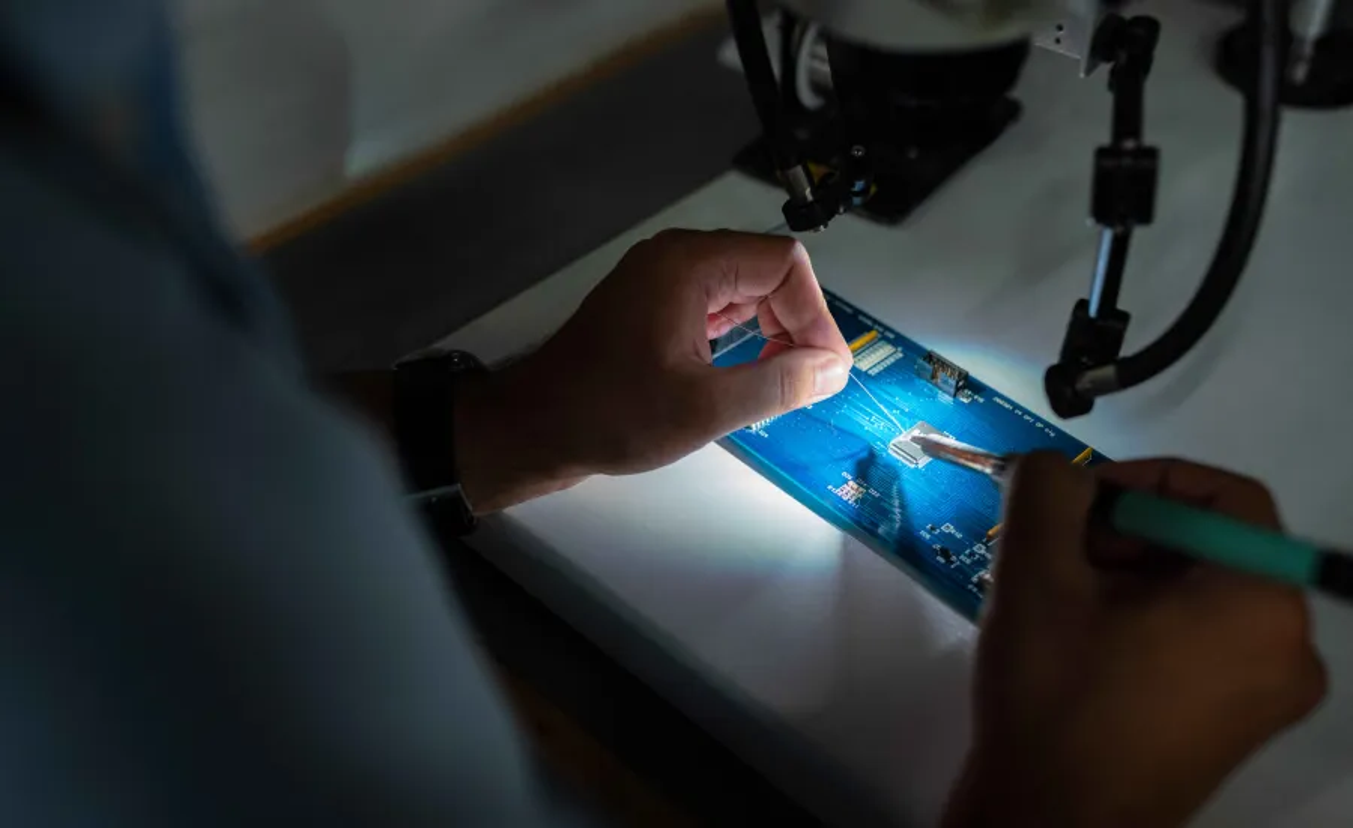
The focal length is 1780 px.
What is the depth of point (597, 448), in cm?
65.2
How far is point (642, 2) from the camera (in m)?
0.913
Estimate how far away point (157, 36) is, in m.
0.364
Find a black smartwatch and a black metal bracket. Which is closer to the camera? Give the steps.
Black smartwatch: pixel (433, 435), depth ~ 66.6 cm
Black metal bracket: pixel (1113, 211), depth ~ 54.4 cm
Comparison: 54.4 < 66.6
Answer: black metal bracket
